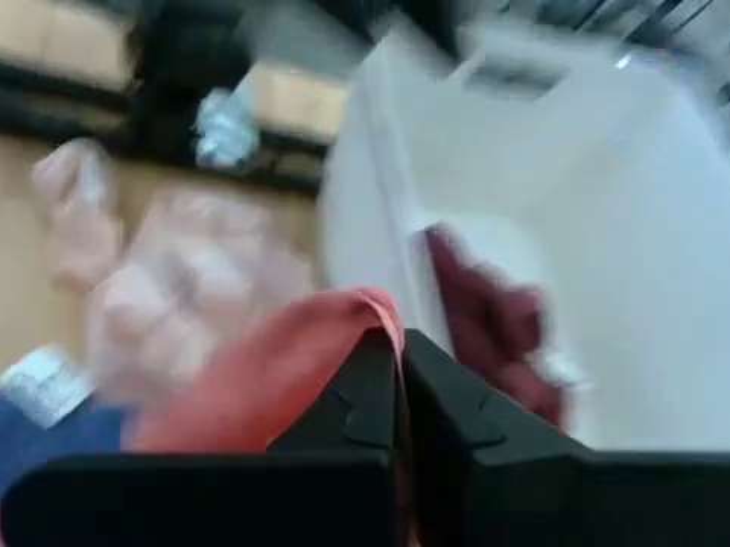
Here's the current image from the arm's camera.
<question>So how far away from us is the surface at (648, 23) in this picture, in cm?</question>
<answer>303.4 centimeters</answer>
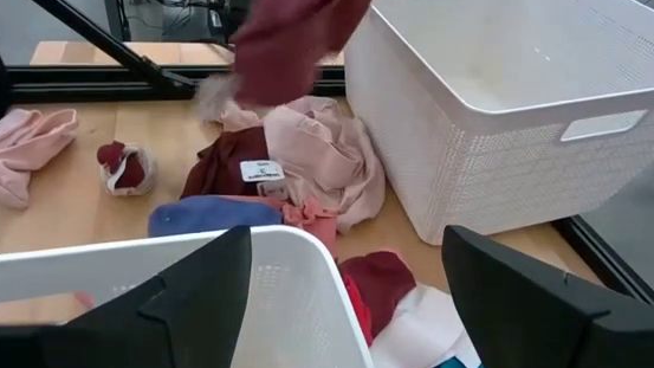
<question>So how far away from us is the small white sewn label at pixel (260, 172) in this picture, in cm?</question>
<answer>45.1 centimeters</answer>
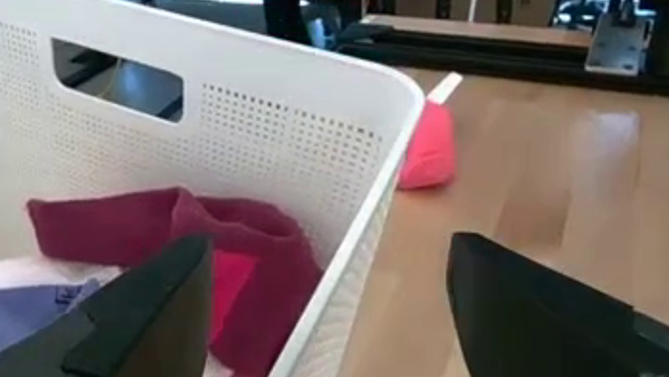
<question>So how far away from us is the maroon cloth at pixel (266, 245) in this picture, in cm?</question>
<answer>25.5 centimeters</answer>
